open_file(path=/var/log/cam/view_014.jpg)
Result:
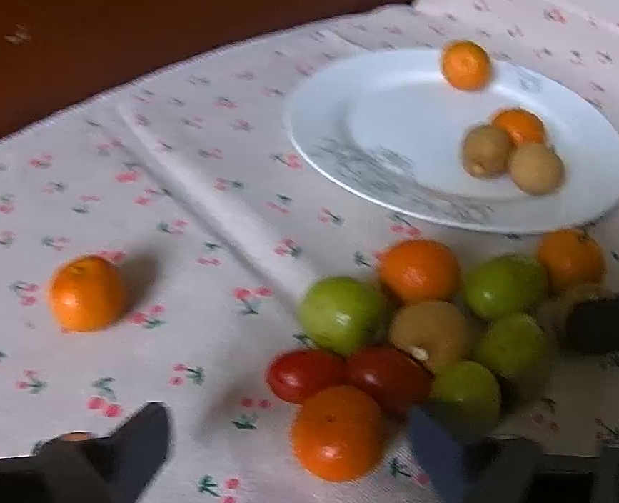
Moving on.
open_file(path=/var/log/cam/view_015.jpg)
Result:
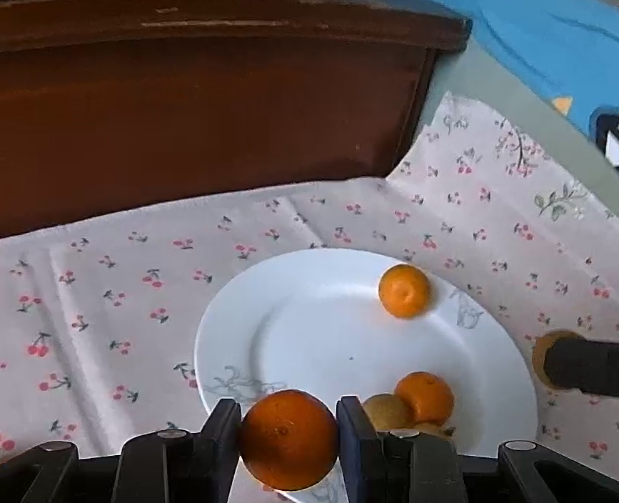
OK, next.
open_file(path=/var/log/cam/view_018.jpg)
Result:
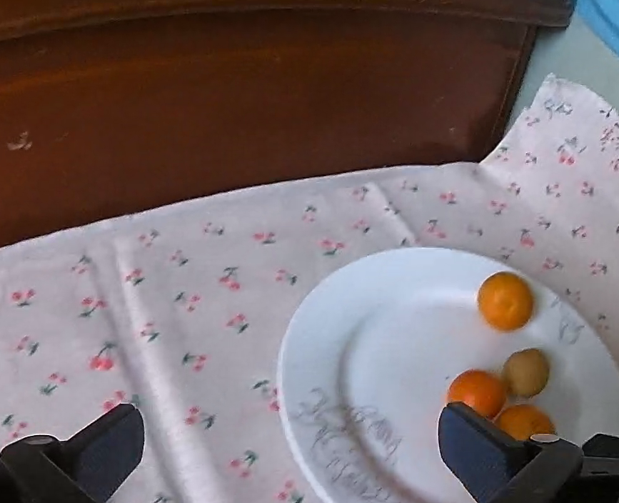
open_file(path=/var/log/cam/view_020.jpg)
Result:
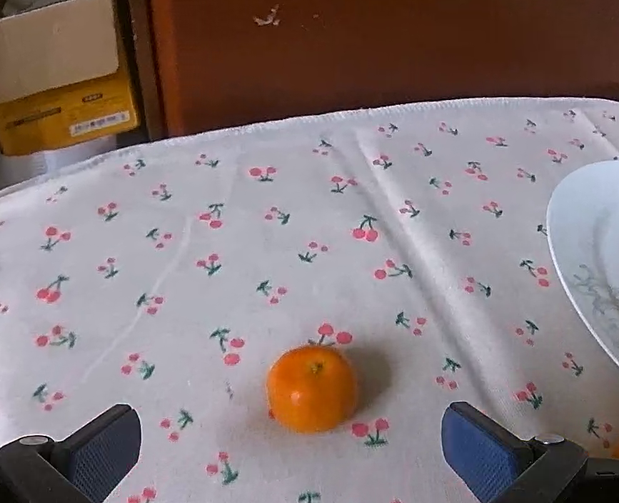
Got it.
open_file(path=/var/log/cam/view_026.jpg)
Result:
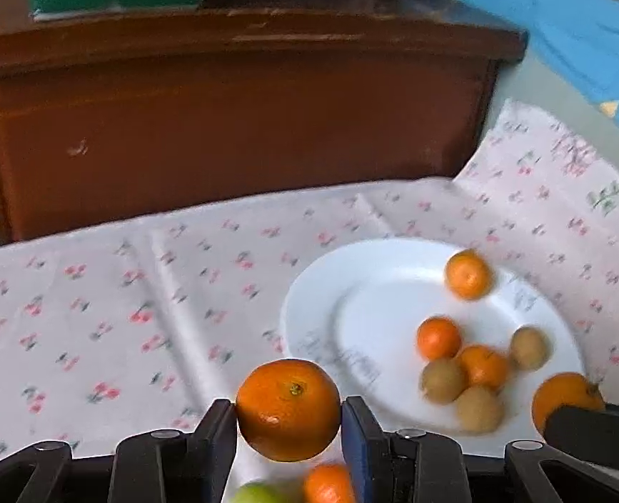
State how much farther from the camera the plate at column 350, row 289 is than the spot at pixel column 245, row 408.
About 23.0 cm.
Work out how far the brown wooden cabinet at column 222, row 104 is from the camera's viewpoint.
About 39.0 cm.
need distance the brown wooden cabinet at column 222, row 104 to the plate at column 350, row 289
About 16.9 cm.
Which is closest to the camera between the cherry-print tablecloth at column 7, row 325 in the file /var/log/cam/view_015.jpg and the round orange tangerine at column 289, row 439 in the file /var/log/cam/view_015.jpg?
The round orange tangerine.
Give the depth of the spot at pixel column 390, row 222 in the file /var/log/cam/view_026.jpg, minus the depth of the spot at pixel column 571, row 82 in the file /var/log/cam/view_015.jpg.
9.6 cm.
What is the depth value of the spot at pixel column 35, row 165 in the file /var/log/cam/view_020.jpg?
About 43.3 cm.
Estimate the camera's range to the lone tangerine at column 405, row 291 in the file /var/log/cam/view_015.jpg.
About 33.5 cm.
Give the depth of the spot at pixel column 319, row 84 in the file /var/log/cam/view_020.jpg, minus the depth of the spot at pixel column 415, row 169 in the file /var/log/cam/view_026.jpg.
-19.6 cm.
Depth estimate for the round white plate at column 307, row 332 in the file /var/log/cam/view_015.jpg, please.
About 32.3 cm.
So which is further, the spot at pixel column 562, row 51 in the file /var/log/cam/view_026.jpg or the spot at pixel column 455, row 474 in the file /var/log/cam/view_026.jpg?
The spot at pixel column 562, row 51 in the file /var/log/cam/view_026.jpg.
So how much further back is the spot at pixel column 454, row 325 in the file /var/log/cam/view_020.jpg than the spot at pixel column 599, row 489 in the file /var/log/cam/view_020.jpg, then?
About 14.5 cm.
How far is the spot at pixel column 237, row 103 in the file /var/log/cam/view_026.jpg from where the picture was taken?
About 39.4 cm.
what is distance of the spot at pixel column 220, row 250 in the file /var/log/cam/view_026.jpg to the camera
About 39.8 cm.
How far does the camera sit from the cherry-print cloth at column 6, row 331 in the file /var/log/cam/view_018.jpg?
About 25.9 cm.
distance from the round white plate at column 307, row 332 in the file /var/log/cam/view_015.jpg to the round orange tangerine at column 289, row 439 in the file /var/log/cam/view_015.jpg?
About 19.7 cm.
